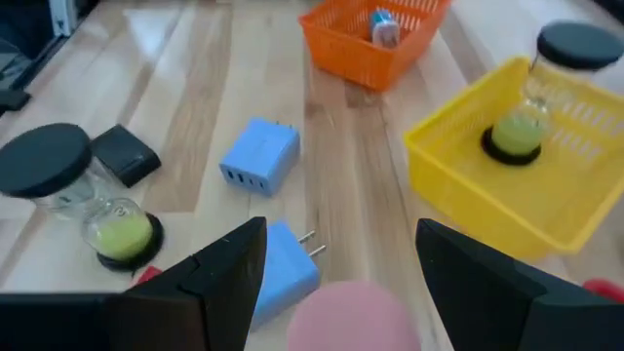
### Compute the lateral displacement of the blue charger at 258,161 from the center of the fingertips. Measure in centimetres. Round it. Format: JSON Count right as positive.
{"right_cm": -5}

### Is the gripper more to the left than the yellow basket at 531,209 is? Format: JSON
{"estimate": true}

